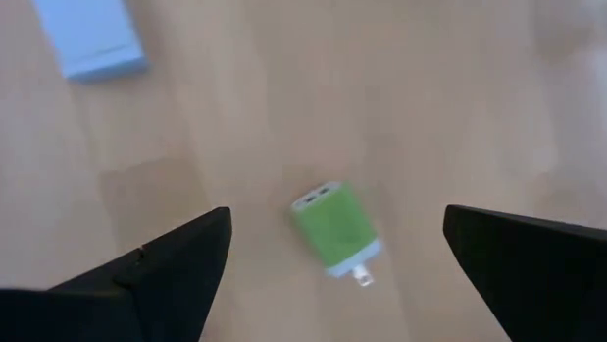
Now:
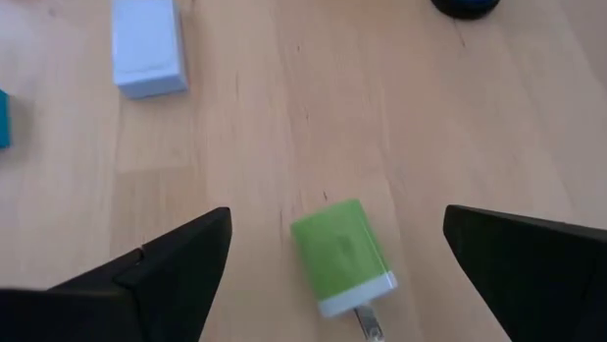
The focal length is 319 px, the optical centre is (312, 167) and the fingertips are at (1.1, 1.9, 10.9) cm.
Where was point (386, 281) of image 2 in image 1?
[375, 246]
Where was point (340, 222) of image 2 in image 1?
[336, 210]
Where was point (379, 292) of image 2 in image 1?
[370, 255]
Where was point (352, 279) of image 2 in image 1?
[349, 250]
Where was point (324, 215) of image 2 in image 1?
[320, 207]
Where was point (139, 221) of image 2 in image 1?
[138, 213]
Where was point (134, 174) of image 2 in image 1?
[118, 168]
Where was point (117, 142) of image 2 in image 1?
[85, 136]
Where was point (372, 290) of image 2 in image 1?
[364, 255]
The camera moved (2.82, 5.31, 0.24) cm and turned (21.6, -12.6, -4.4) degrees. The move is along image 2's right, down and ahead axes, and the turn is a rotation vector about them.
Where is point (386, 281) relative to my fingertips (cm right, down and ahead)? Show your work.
In image 1: (375, 246)
Lens distortion: small
With the camera's turn undone = (375, 246) rotated by (-21.6, 12.6, 4.4) degrees = (461, 418)
Shift in y = 418 − 281 = 137 px
Pixels from centre = 418 − 167 = 251 px
Depth = (focal length × move down − pixels from centre × move ahead) ÷ shift = (319 × 5.31 − 251 × 0.24) ÷ 137 = (1693.89 − 60.24) ÷ 137 = 1633.65 ÷ 137 = 11.9 cm
Right of the camera = (x − centre x) × depth ÷ focal length = (386 − 312) × 11.9 ÷ 319 = 2.8 cm
Down from the camera = (y − centre y) × depth ÷ focal length = (281 − 167) × 11.9 ÷ 319 = 4.3 cm
From the fingertips = (right, down, depth) − fingertips = (2.8, 4.3, 11.9) − (1.1, 1.9, 10.9) = (1.7, 2.4, 1.0) cm
Would the fingertips close on that exact spot? no
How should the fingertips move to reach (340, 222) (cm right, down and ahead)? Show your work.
In image 1: (336, 210)
Lens distortion: small
With the camera's turn undone = (336, 210) rotated by (-21.6, 12.6, 4.4) degrees = (409, 357)
Shift in y = 357 − 222 = 135 px
Pixels from centre = 357 − 167 = 190 px
Depth = (focal length × move down − pixels from centre × move ahead) ÷ shift = (319 × 5.31 − 190 × 0.24) ÷ 135 = (1693.89 − 45.6) ÷ 135 = 1648.29 ÷ 135 = 12.2 cm
Right of the camera = (x − centre x) × depth ÷ focal length = (340 − 312) × 12.2 ÷ 319 = 1.1 cm
Down from the camera = (y − centre y) × depth ÷ focal length = (222 − 167) × 12.2 ÷ 319 = 2.1 cm
From the fingertips = (right, down, depth) − fingertips = (1.1, 2.1, 12.2) − (1.1, 1.9, 10.9) = (0.0, 0.2, 1.3) cm
Would the fingertips close on that exact spot? maybe
